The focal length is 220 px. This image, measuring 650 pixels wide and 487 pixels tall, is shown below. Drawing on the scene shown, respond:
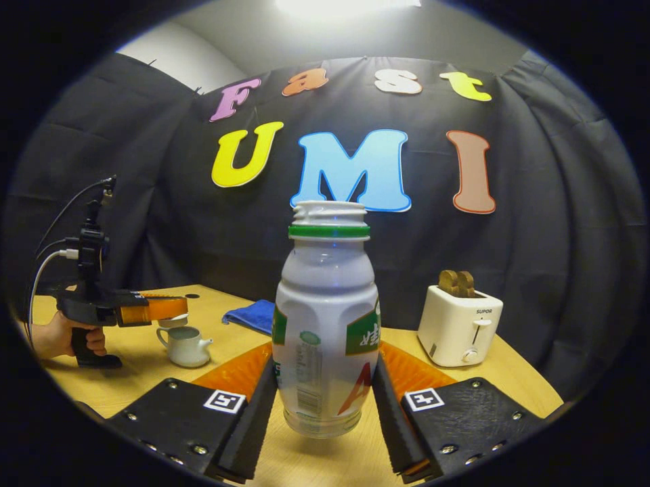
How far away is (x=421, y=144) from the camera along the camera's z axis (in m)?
0.537

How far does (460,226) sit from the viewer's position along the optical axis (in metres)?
0.506

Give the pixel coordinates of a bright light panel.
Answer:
(335, 7)

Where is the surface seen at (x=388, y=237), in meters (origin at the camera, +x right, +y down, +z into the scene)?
(0.168, -0.018, 0.556)

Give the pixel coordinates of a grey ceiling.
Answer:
(267, 27)

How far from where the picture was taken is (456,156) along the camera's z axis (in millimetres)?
508

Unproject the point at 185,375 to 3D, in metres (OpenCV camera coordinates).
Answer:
(-0.233, 0.249, 0.237)

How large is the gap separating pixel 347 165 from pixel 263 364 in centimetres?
59.9

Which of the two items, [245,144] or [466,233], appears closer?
[466,233]

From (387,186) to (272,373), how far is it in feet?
1.849

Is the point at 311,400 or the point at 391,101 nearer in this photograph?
the point at 311,400

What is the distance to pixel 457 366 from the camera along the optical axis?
0.309 m

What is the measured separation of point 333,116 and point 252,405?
0.810 metres

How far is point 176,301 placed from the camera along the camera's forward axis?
27.3 cm

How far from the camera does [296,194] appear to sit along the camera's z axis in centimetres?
63.8

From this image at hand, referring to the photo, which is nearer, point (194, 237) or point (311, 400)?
point (311, 400)

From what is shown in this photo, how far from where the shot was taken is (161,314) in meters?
0.240

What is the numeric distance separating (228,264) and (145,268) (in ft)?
1.629

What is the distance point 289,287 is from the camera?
0.090m
